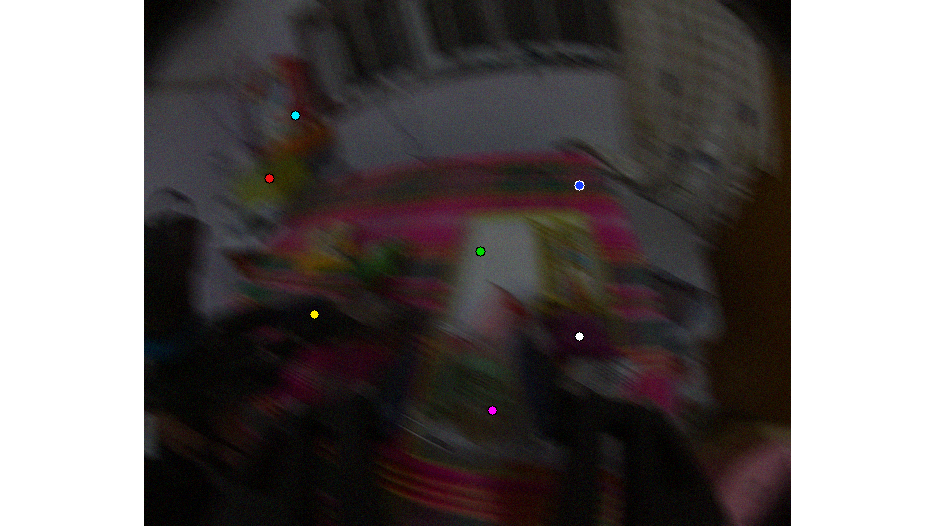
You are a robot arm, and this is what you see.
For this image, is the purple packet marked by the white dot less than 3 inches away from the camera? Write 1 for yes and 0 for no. 0
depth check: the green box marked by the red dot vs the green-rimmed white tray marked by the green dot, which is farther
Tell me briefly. the green box
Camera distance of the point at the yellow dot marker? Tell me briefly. It's roughly 7.0 inches from the lens.
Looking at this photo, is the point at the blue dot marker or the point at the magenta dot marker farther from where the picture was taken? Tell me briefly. The point at the blue dot marker is farther.
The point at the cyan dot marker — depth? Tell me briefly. 23.1 inches from the camera.
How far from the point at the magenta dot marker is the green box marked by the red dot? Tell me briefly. 30.6 inches or so.
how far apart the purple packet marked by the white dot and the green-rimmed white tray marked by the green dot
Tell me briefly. Close to 6.9 inches.
